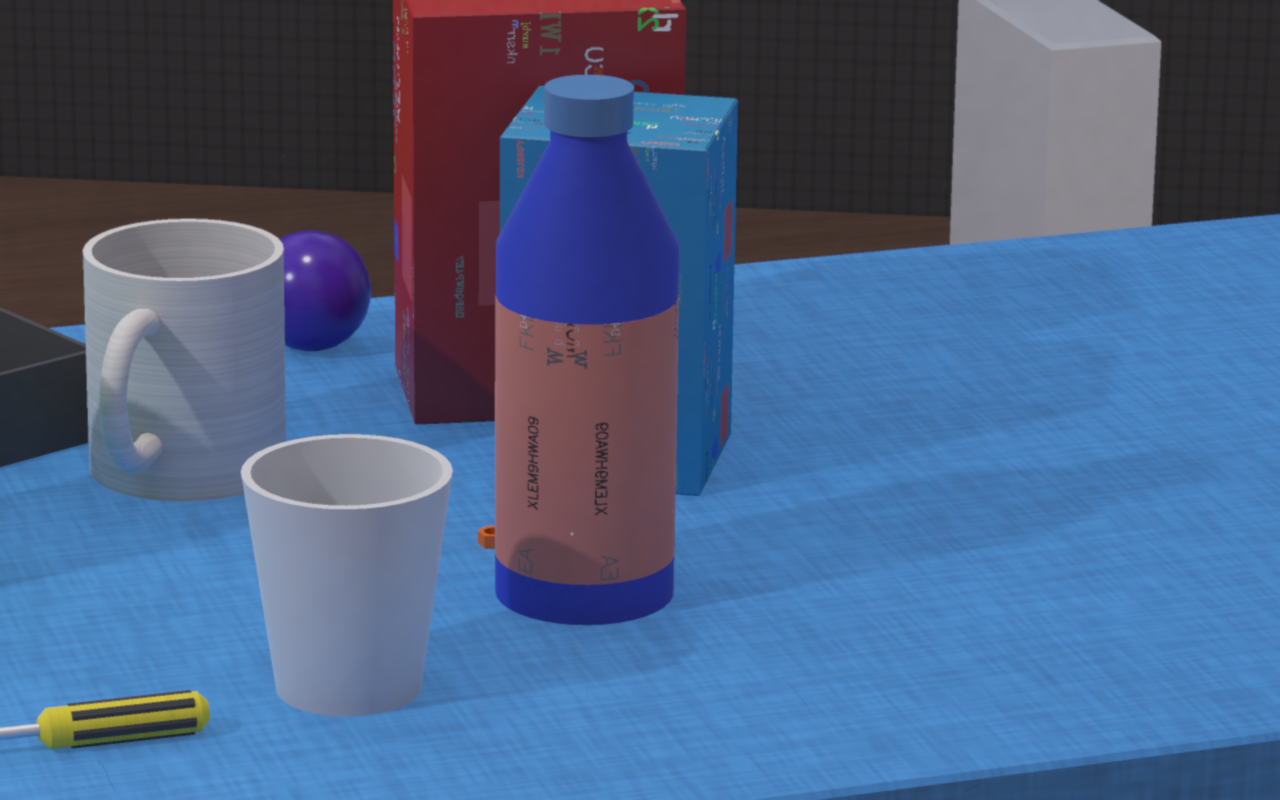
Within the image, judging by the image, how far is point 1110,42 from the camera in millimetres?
3772

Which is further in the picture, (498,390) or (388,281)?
(388,281)

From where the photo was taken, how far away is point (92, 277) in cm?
170.6

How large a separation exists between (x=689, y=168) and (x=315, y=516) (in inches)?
9.86

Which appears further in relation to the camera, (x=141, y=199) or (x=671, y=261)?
(x=141, y=199)

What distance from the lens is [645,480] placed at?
1601 millimetres

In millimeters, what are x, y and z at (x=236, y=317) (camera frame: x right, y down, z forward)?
(-146, -30, 1699)

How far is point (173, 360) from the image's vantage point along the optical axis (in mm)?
1698

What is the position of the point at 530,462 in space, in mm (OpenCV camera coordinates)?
(-37, 21, 1597)

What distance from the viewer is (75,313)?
4.840m

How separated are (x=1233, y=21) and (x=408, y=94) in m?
3.404

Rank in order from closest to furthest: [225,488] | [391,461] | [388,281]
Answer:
[391,461] → [225,488] → [388,281]

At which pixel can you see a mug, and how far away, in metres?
[183, 356], 1.697 metres

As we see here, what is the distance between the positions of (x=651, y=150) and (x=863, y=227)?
3470mm

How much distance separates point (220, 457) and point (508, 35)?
19.1 cm

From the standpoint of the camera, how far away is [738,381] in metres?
1.846

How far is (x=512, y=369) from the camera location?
1592 millimetres

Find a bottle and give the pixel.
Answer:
[586,373]

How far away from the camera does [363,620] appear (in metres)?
1.519
